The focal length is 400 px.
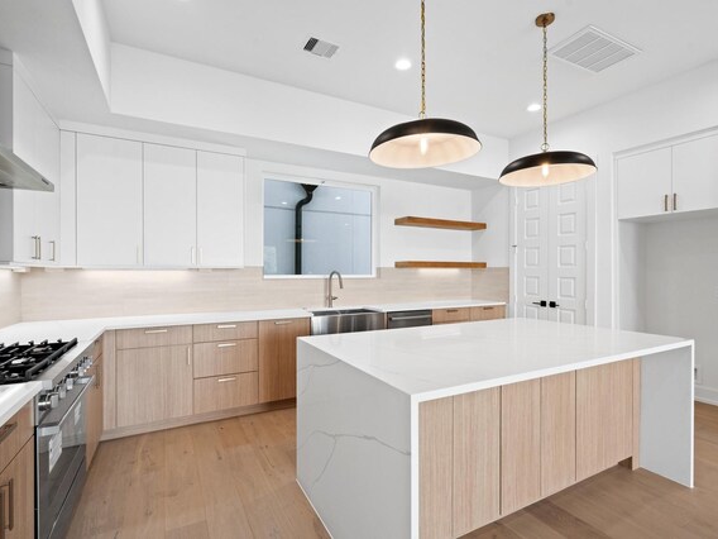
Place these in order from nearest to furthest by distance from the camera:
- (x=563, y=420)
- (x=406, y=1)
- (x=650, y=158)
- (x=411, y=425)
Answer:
(x=411, y=425)
(x=563, y=420)
(x=406, y=1)
(x=650, y=158)

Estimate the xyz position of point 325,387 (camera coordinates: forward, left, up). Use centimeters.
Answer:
(198, 16, -59)

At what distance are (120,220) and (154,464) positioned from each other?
1.88 m

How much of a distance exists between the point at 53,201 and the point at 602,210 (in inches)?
190

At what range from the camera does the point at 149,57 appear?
3070 mm

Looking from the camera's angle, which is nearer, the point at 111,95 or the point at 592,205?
the point at 111,95

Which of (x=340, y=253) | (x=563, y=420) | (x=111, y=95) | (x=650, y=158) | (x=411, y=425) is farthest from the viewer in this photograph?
(x=340, y=253)

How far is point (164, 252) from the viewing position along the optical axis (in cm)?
344

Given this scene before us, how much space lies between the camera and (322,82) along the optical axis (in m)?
3.55

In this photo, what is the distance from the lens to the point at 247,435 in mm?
3145

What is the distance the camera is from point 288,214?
175 inches

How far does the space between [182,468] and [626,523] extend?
261cm

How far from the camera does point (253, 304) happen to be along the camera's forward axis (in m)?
4.12

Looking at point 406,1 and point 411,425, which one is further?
point 406,1

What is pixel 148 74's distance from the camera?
3.07m

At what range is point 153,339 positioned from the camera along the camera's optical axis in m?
3.16

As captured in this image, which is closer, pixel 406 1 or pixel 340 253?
pixel 406 1

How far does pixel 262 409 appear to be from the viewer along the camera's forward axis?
3.69 metres

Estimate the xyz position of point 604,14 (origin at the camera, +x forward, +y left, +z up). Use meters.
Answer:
(2.57, -1.64, 1.69)

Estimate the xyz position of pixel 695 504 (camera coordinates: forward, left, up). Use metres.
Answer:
(2.11, -1.85, -1.29)

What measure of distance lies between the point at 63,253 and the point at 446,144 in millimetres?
2912

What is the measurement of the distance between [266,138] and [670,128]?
3593 mm

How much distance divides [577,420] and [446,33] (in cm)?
265
